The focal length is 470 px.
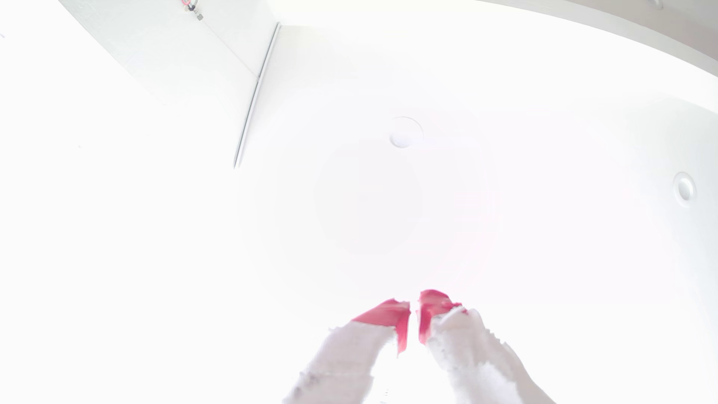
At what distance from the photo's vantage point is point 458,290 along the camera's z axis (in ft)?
0.736

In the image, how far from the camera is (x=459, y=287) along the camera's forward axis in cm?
22.5
